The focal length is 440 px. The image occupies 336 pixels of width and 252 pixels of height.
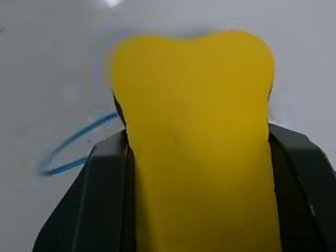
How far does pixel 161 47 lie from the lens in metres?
0.095

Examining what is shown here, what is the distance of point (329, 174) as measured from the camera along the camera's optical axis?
3.01 inches

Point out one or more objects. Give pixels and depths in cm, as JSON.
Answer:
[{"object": "eraser", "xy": [194, 115], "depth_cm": 8.8}]

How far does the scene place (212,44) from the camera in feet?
0.316

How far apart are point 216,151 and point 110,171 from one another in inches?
0.84

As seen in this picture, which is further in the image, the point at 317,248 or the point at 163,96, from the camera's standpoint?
the point at 163,96

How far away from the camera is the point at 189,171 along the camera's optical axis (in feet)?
0.275

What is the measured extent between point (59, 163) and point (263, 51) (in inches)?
2.61

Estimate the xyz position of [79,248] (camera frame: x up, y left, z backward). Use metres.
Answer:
(-0.018, 0.013, -0.064)

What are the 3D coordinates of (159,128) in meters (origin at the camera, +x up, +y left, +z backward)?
(0.000, 0.002, -0.087)

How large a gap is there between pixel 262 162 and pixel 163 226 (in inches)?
0.89

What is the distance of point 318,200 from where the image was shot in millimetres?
70

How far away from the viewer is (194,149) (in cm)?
8.5

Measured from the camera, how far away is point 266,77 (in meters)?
0.094

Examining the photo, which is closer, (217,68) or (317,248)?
(317,248)

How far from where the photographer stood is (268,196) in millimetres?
83
